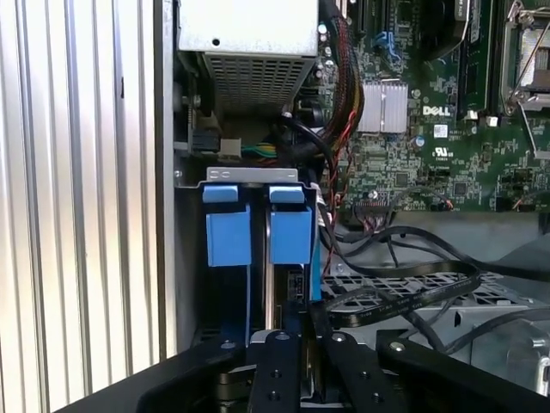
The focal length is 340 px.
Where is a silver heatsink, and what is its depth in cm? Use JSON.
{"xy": [381, 107], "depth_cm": 30.0}
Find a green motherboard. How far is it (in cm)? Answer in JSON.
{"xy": [455, 164], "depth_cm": 31.7}
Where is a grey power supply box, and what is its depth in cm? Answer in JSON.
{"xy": [249, 51], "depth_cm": 15.0}
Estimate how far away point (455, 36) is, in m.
0.239
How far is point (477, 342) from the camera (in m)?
0.238
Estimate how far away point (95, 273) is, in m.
0.307
